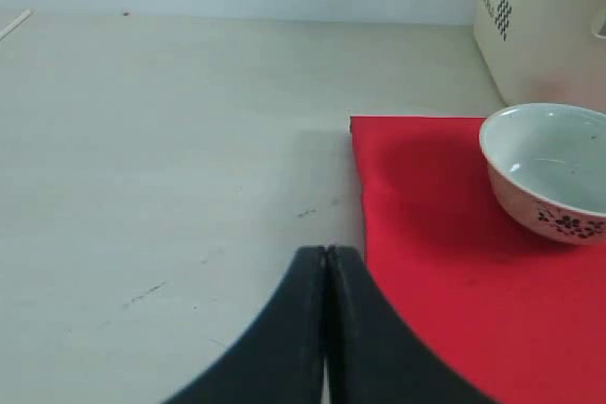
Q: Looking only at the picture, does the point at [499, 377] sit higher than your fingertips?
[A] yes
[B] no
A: B
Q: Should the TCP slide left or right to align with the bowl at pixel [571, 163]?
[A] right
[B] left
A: A
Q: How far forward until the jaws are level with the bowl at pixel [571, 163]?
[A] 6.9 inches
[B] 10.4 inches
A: B
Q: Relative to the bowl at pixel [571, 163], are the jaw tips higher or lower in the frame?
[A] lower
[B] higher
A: A
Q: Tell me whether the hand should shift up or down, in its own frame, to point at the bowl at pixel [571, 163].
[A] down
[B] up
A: A
